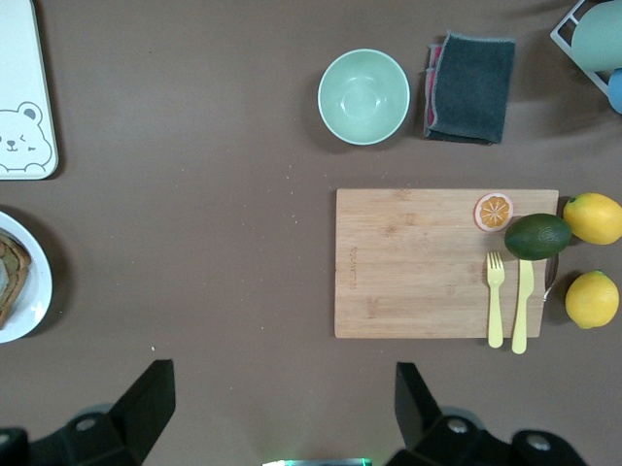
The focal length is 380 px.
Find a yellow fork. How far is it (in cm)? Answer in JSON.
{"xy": [496, 276], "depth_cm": 56.6}
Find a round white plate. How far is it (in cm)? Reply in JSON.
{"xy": [29, 310], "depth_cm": 58.7}
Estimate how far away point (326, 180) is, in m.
0.56
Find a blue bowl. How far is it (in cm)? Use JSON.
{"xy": [363, 94], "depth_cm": 52.2}
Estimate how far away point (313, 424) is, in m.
0.65
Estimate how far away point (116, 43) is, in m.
0.53
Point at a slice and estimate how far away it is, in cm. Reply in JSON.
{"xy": [496, 208], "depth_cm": 55.1}
